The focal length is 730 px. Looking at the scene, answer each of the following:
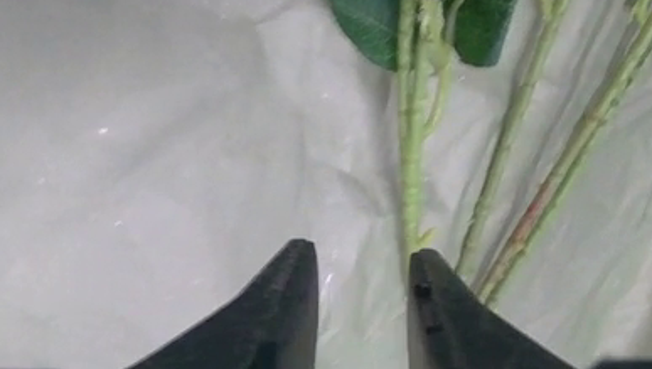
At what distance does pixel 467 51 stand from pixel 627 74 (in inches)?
4.04

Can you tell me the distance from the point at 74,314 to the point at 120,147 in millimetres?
55

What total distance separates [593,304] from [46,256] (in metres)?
0.269

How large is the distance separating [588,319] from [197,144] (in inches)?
9.89

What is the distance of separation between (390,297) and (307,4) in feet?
0.415

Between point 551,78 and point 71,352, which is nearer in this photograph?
point 71,352

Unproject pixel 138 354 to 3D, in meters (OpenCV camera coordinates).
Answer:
(-0.058, 0.053, 0.232)

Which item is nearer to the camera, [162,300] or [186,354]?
[186,354]

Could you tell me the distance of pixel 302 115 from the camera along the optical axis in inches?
8.36

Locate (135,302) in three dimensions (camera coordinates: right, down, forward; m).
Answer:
(-0.056, 0.035, 0.219)

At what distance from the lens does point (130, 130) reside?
192 millimetres

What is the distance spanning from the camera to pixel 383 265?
26.3cm

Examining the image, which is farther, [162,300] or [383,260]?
[383,260]

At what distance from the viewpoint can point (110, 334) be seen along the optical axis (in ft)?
0.732

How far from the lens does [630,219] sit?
0.331 m

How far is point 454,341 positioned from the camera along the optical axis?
3.58 inches

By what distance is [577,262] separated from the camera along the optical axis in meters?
0.332

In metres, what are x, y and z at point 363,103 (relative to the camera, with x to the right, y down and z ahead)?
(0.011, -0.024, 0.220)

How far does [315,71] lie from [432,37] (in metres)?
0.038

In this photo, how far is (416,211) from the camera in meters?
0.246

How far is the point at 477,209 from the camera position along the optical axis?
10.72 inches

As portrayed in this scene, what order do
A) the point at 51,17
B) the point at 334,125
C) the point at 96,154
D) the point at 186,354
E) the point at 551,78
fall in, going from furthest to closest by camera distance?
the point at 551,78 > the point at 334,125 > the point at 96,154 > the point at 51,17 > the point at 186,354

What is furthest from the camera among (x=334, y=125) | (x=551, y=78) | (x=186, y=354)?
(x=551, y=78)
